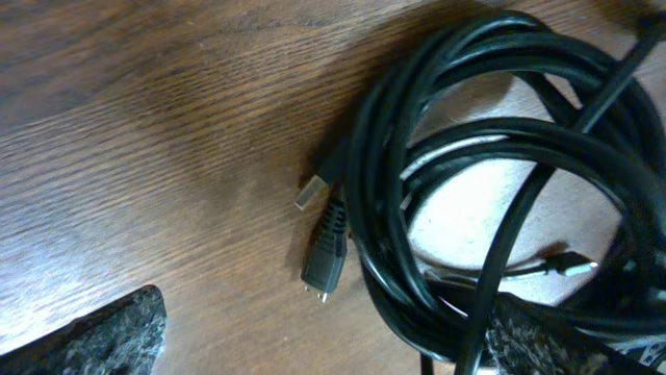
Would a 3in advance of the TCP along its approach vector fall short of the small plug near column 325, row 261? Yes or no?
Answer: no
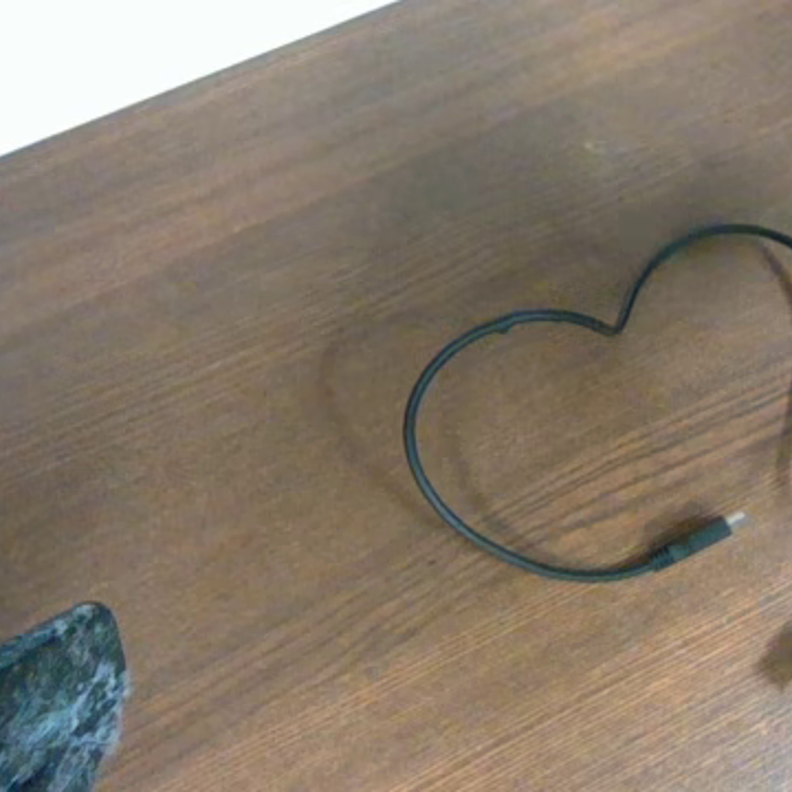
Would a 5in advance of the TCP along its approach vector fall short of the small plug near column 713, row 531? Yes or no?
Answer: yes
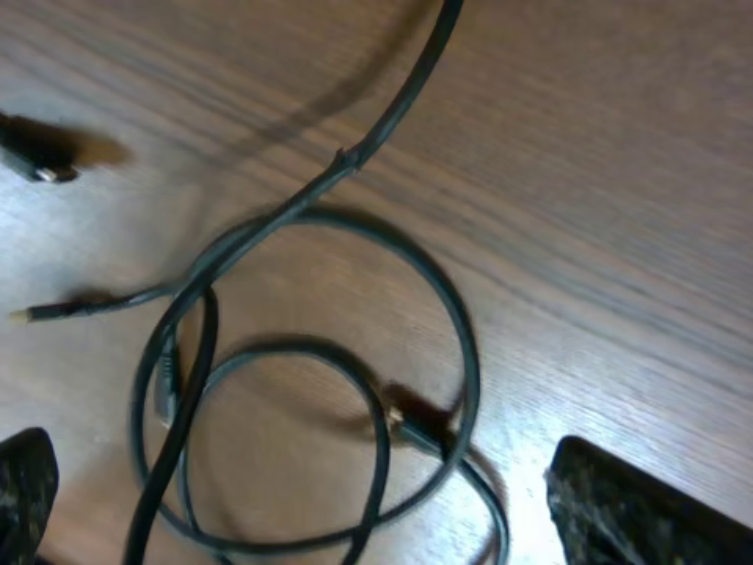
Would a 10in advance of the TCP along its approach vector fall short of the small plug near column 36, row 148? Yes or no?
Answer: no
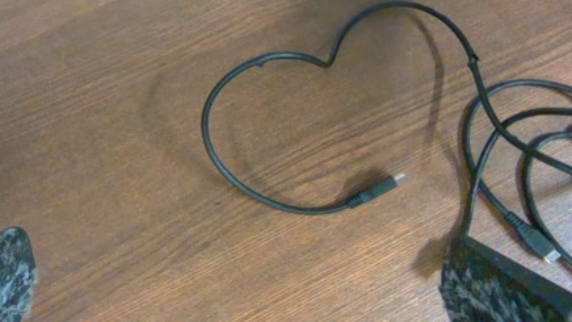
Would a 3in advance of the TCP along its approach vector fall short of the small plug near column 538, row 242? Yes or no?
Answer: yes
